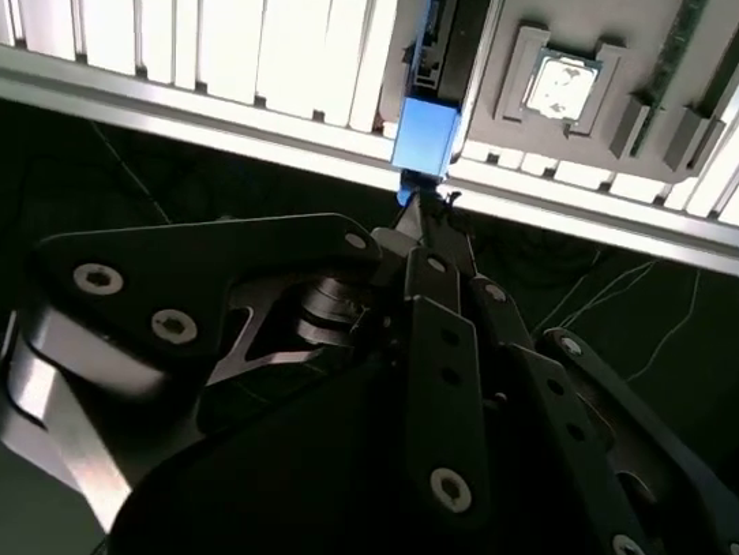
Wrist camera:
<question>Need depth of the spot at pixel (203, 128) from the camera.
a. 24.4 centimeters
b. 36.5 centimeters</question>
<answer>b</answer>
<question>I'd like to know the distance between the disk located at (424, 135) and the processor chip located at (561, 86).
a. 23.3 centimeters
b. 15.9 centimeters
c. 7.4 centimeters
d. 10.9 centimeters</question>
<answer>b</answer>
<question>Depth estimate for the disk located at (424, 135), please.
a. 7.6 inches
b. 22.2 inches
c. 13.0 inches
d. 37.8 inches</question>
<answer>a</answer>
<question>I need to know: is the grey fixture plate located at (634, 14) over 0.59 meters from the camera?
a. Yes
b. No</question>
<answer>b</answer>
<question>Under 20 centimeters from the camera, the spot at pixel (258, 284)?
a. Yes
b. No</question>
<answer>a</answer>
